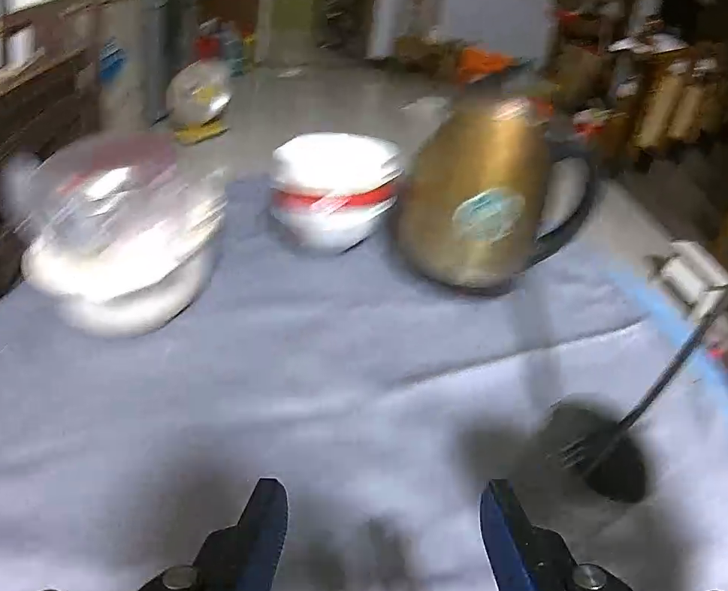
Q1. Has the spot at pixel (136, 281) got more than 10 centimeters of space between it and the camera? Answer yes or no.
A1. yes

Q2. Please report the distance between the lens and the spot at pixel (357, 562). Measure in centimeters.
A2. About 26.3 centimeters from the camera.

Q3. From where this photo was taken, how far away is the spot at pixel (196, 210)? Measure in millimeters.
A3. 382 millimeters.

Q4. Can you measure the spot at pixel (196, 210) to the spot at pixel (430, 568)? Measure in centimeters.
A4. About 34.0 centimeters apart.

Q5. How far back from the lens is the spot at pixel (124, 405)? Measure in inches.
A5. Around 13.2 inches.

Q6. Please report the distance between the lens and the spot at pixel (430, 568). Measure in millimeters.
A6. Depth: 264 millimeters.

